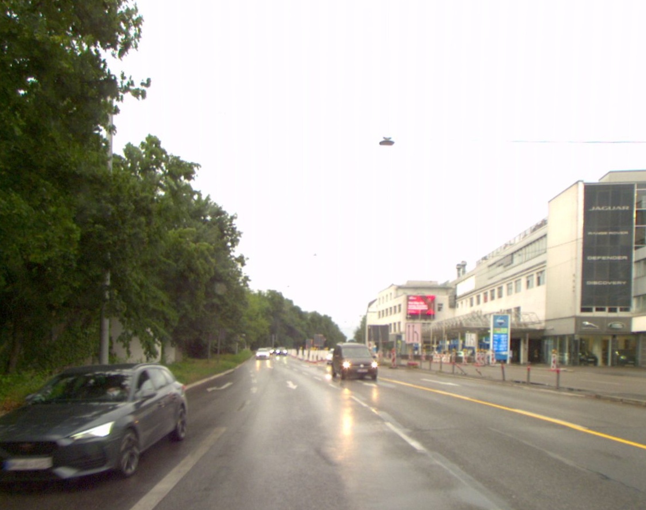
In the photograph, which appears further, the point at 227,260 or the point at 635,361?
the point at 635,361

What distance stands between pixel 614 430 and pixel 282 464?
677cm

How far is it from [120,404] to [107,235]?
28.6ft

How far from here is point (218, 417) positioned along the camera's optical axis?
12488 mm

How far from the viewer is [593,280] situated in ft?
184

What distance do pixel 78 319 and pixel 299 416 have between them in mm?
10351

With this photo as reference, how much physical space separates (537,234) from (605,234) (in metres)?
13.2

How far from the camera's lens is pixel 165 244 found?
2834 cm

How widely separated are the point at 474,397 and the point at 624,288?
46761 millimetres

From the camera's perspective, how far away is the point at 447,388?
65.5 feet

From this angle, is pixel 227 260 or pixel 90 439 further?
pixel 227 260

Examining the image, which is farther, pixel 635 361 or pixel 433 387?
pixel 635 361

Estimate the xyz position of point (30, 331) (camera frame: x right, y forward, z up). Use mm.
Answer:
(-9998, 17172, -2593)

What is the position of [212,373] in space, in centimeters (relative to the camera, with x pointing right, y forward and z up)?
(-694, 3162, -736)

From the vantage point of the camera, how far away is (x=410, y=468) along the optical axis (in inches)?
266

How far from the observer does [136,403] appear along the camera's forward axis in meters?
7.57

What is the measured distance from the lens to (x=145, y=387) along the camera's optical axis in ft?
26.1

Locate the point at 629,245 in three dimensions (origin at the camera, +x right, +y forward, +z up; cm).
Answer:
(3077, 5634, 47)

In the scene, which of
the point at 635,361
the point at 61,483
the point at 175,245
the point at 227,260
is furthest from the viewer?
the point at 635,361

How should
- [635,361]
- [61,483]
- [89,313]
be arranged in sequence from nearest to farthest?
[61,483] → [89,313] → [635,361]

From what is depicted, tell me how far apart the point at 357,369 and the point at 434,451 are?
1729 cm

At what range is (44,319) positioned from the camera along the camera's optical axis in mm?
15040

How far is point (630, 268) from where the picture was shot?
55861 mm
